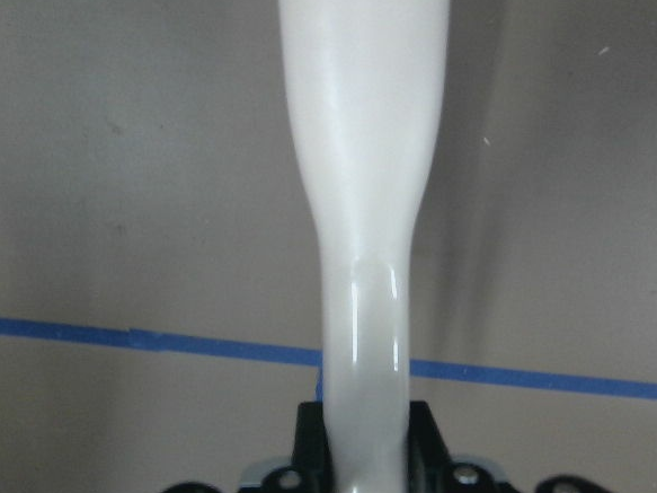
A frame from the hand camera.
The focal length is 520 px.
Pixel 360,105 and pixel 29,126: which is further from the camera?
(A) pixel 360,105 (B) pixel 29,126
Answer:
B
In this picture, how far from the camera is pixel 503,207?
(A) 5.7 inches (B) 3.4 inches (C) 9.6 inches
Answer:
C
depth of pixel 81,254
(A) 15.6 inches (B) 9.7 inches
Answer:
B
Depth of pixel 340,380 from the viewer?
(A) 1.4 inches (B) 10.3 inches (C) 2.8 inches (D) 5.3 inches
Answer:
D
What depth would a depth sensor at the camera report for pixel 26,236?
(A) 2.0 inches (B) 5.6 inches (C) 9.6 inches (D) 3.3 inches
Answer:
C
What's the as-the-crow-flies distance from pixel 26,236 to pixel 81,254?
(A) 3.9 inches (B) 1.6 inches (C) 1.0 inches (D) 2.5 inches
Answer:
C
